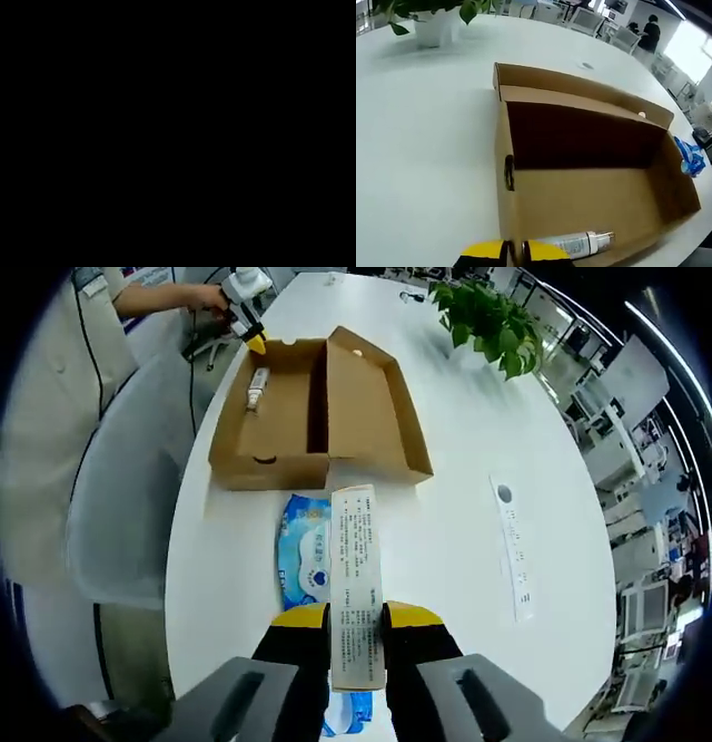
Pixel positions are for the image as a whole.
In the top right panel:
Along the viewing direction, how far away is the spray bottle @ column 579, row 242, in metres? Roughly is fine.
Approximately 0.15 metres
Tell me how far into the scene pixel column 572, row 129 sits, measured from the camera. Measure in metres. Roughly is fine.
Approximately 0.20 metres
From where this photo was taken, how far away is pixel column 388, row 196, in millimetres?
Approximately 147 millimetres
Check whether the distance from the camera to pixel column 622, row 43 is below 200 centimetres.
No
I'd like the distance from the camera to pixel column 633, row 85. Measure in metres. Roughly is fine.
Approximately 0.59 metres
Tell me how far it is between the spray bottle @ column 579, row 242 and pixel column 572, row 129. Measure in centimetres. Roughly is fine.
Approximately 12 centimetres
